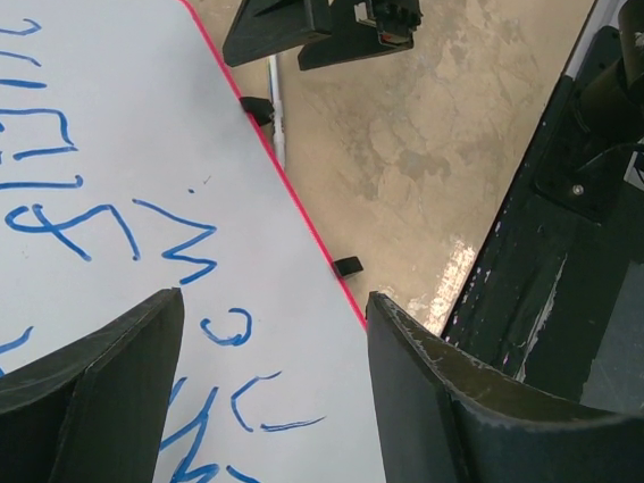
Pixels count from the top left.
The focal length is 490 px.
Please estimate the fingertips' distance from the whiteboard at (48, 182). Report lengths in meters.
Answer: Roughly 0.182 meters.
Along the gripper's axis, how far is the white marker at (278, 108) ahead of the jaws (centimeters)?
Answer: Roughly 26.9 centimeters.
